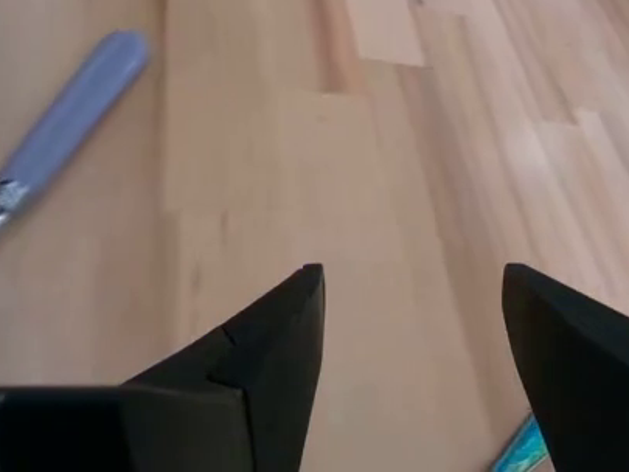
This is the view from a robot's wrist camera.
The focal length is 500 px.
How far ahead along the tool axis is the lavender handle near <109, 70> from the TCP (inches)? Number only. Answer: 4.2
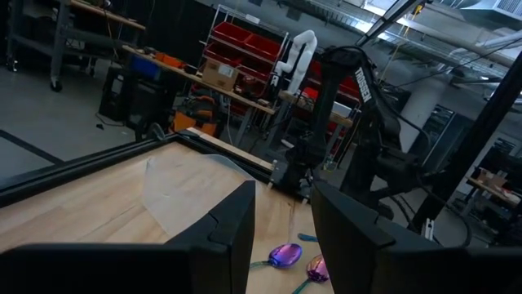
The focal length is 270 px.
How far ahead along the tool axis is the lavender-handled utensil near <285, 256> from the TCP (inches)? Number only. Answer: 10.7
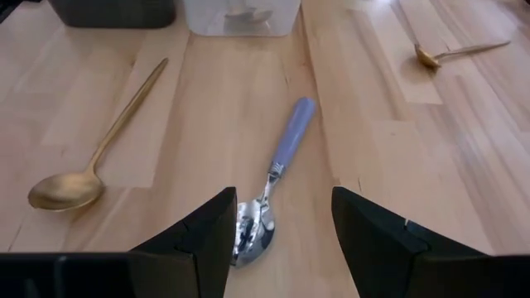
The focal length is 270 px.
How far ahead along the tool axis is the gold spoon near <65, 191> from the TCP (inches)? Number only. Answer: 2.6
